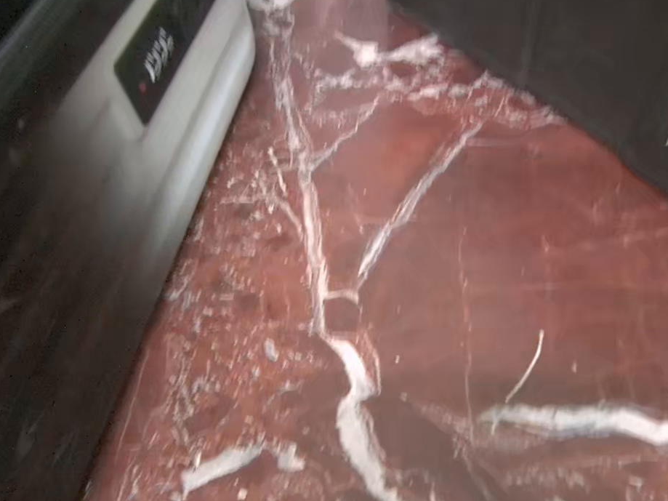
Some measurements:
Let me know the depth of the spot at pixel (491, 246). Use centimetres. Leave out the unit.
23.3
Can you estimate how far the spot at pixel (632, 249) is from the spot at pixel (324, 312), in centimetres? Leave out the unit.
14.7
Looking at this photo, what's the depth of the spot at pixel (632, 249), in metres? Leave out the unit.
0.220
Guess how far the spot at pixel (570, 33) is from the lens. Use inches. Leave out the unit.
9.1
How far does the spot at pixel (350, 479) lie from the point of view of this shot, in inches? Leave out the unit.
7.3
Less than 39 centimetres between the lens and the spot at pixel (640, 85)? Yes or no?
yes
